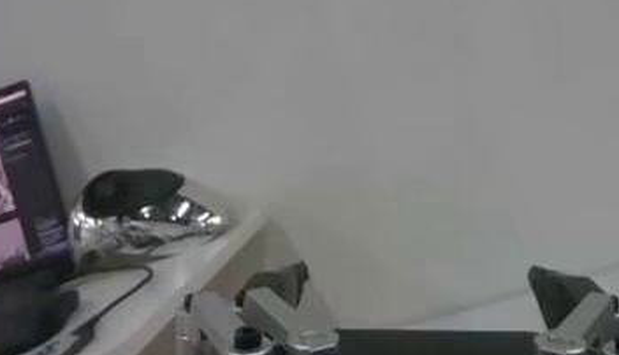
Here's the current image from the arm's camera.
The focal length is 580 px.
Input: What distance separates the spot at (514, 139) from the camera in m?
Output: about 0.669 m
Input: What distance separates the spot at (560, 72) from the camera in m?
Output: about 0.634 m
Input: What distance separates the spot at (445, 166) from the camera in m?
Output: about 0.700 m
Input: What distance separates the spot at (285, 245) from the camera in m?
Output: about 0.786 m
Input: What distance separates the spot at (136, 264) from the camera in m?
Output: about 0.716 m
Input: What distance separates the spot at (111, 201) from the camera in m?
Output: about 0.764 m
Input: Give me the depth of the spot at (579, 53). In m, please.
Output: about 0.622 m
